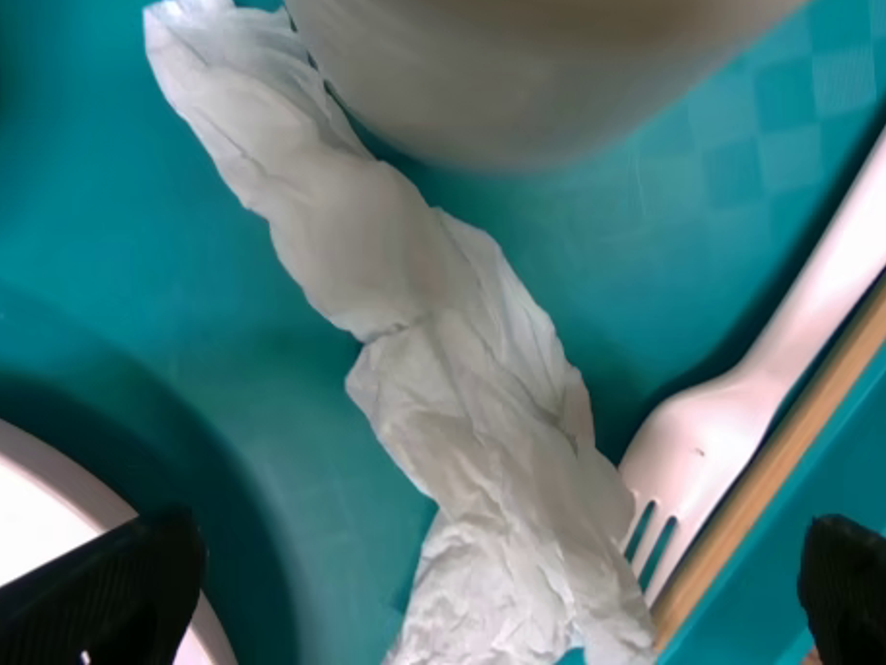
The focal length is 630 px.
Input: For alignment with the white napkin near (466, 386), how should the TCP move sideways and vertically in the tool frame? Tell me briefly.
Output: Correction is 0.006 m to the left and 0.012 m up.
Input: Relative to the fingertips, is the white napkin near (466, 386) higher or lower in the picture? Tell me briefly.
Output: The white napkin near (466, 386) is higher in the picture.
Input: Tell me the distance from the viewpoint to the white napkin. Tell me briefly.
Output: About 0.112 m from the camera.
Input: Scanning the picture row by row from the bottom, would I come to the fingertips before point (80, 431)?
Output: Yes.
